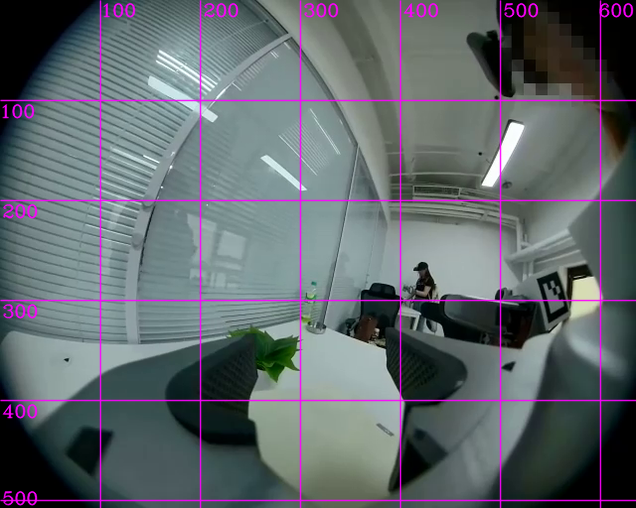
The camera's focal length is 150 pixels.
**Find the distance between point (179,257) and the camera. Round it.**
0.3 m

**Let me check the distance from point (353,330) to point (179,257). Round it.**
1.5 m

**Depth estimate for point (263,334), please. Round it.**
0.3 m

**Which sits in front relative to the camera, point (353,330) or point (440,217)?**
point (353,330)

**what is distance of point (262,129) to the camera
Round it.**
0.5 m

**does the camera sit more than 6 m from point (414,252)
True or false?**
false

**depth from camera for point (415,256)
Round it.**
2.8 m

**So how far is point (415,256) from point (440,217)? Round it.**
1.1 m

